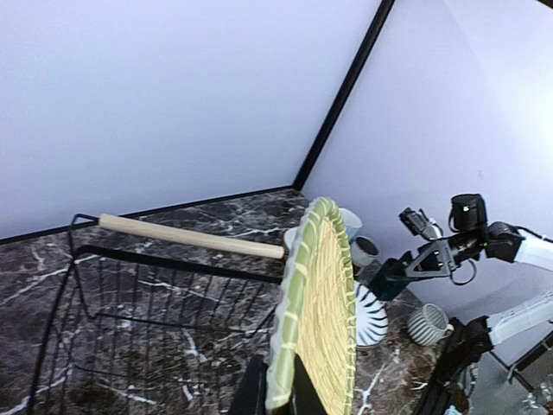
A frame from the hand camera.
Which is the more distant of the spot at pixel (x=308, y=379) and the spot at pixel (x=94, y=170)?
spot at pixel (x=94, y=170)
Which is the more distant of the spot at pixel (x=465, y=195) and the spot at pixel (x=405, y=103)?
spot at pixel (x=405, y=103)
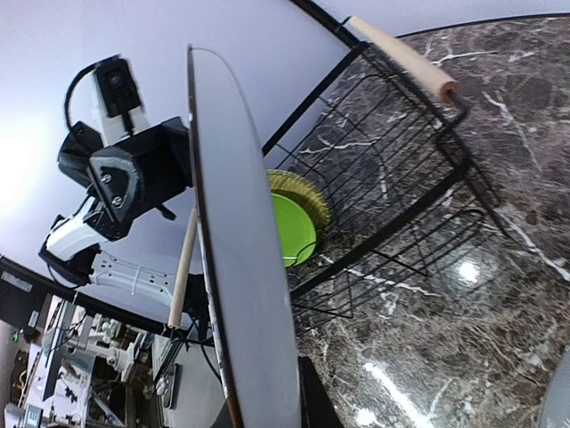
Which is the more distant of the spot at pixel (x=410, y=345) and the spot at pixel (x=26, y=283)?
spot at pixel (x=26, y=283)
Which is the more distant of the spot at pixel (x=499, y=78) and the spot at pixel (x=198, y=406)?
spot at pixel (x=198, y=406)
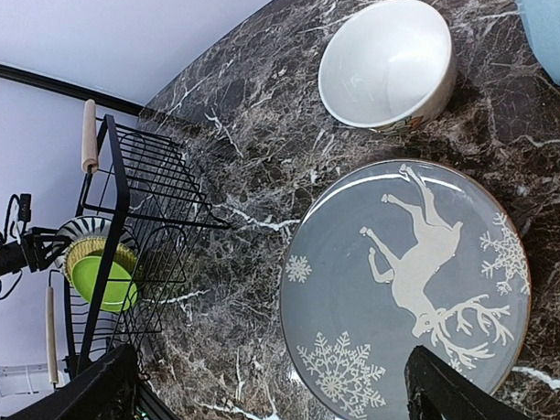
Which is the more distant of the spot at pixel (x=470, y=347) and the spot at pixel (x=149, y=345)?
spot at pixel (x=149, y=345)
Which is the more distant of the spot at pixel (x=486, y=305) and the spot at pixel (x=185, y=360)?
spot at pixel (x=185, y=360)
